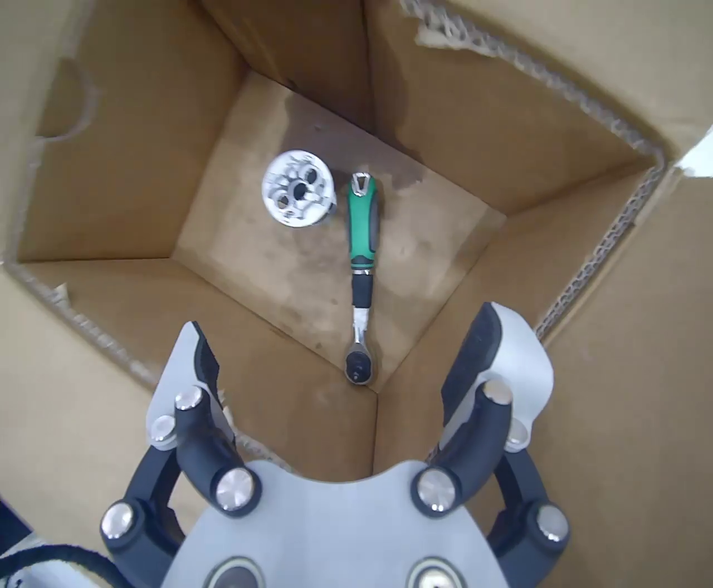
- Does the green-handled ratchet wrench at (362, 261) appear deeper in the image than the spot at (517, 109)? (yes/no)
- yes
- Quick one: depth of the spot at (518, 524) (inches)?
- Its depth is about 2.5 in.
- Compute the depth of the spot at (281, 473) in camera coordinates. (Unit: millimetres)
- About 58 mm.
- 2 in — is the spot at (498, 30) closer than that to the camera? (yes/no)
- no
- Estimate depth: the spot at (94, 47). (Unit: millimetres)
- I'd estimate 143 mm.
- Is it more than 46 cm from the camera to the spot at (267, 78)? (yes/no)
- no
